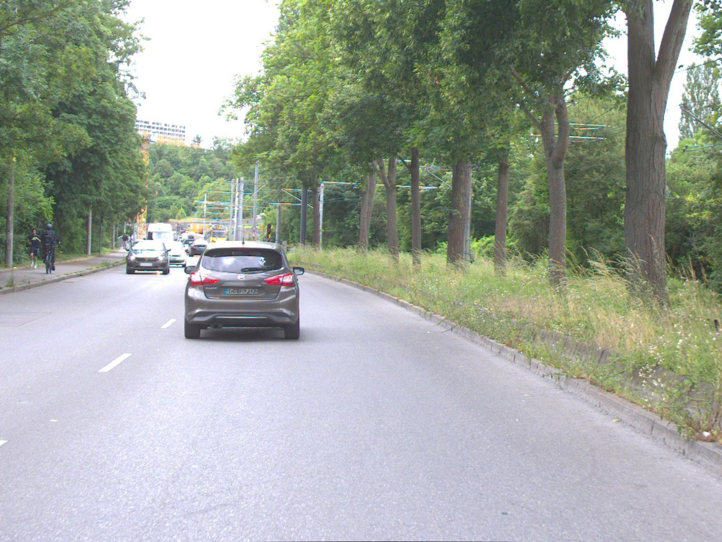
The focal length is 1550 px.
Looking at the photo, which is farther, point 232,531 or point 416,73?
point 416,73

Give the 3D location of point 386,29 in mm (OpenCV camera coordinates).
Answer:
(433, -4042, 26036)

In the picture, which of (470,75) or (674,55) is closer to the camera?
(470,75)

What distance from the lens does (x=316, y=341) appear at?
23.7 metres

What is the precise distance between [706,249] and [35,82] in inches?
1592

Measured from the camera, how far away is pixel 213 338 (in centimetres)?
2344

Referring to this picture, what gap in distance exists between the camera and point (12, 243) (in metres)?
60.7

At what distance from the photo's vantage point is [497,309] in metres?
26.4

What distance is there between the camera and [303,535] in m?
7.95

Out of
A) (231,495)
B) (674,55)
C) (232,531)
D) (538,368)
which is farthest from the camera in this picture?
(674,55)

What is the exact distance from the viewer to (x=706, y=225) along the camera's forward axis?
7227cm

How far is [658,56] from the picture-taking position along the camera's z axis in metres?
24.7

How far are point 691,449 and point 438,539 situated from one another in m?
3.98

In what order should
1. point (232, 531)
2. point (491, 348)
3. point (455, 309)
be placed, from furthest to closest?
point (455, 309) > point (491, 348) > point (232, 531)

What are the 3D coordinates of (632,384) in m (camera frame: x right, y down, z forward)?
(2.56, 1.06, 14.54)

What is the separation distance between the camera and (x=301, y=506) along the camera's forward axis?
347 inches

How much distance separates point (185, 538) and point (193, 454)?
313 cm

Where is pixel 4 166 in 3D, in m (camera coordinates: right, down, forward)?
(-11.06, -3.22, 48.07)

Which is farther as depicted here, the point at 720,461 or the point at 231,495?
the point at 720,461

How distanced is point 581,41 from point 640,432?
40.9 feet

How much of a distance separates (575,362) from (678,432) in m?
5.08

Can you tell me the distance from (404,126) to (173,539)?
37067 millimetres

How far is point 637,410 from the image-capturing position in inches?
524
